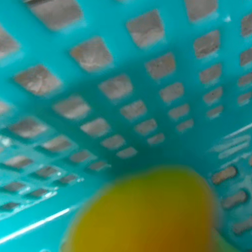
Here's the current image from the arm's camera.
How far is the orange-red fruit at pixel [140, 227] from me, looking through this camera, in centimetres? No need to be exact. 8 cm
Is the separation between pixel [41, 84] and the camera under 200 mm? yes
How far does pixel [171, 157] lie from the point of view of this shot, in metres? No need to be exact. 0.12 m
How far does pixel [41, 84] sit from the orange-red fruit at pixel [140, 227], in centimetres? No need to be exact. 4 cm
